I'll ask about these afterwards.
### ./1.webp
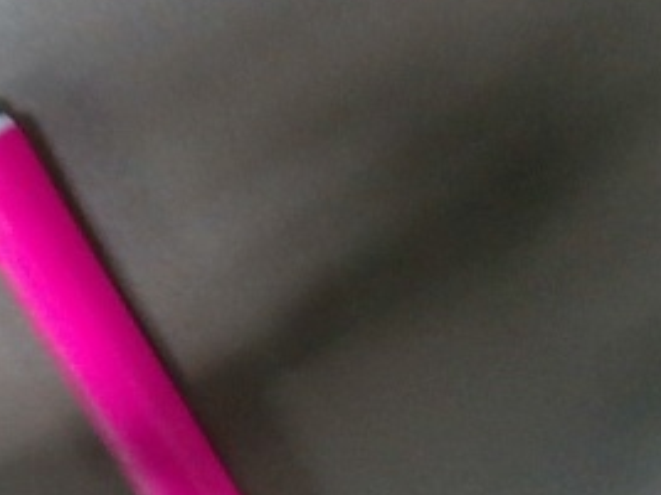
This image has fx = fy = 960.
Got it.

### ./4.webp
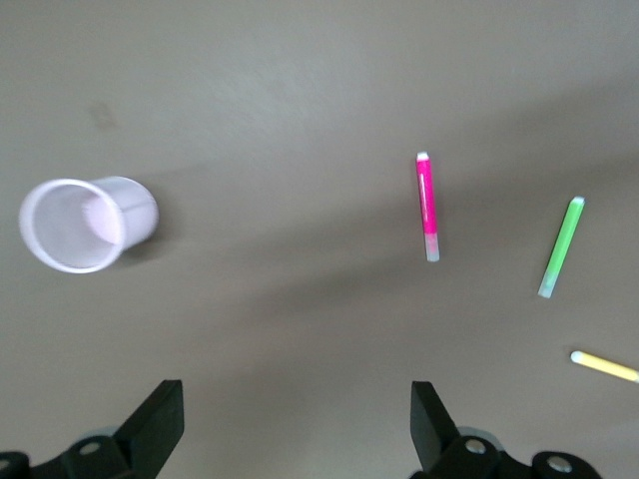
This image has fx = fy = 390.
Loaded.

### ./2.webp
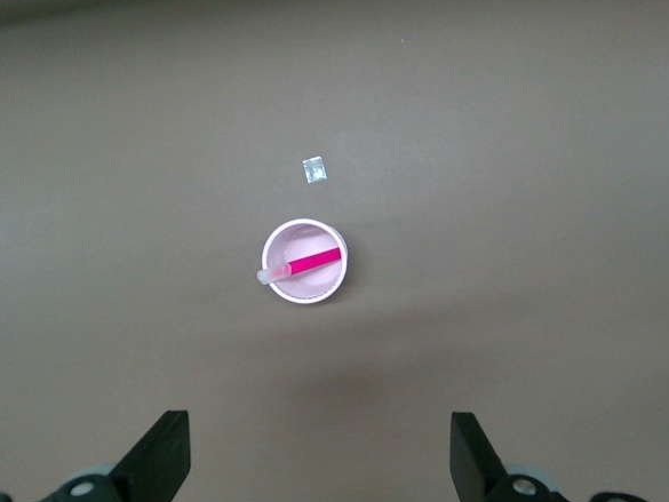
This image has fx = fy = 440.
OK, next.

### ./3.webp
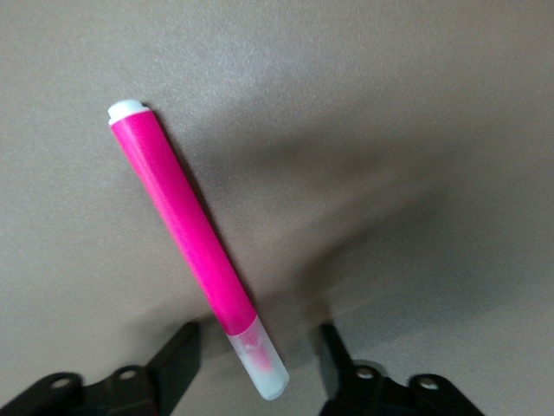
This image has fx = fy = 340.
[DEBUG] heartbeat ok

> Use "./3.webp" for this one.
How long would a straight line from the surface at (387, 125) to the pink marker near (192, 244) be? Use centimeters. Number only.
8.4
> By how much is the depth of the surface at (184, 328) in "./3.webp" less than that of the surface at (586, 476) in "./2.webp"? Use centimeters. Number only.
42.2
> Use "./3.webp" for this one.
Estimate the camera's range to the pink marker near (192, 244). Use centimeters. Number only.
12.3
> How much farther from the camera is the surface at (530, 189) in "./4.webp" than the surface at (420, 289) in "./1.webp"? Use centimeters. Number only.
29.0
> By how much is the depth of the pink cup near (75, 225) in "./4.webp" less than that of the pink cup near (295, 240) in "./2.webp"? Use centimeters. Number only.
13.4
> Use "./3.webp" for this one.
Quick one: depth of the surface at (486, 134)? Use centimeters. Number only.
12.3
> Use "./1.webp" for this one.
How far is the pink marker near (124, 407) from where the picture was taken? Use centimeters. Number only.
15.6
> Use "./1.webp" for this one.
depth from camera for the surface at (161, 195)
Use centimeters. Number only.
16.0
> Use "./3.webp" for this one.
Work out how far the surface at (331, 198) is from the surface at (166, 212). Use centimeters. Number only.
6.2
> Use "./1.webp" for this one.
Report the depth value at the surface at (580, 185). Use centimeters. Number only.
17.2
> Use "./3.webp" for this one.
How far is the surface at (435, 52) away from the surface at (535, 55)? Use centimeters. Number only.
3.5
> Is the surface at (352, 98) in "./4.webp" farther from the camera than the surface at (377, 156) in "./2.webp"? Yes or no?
no
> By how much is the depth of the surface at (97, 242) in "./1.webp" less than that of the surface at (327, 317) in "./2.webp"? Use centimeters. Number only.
42.3
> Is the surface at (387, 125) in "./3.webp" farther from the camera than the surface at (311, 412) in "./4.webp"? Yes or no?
no
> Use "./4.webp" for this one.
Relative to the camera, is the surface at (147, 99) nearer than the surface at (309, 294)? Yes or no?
yes
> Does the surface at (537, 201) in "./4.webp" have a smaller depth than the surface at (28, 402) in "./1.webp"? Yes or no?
no
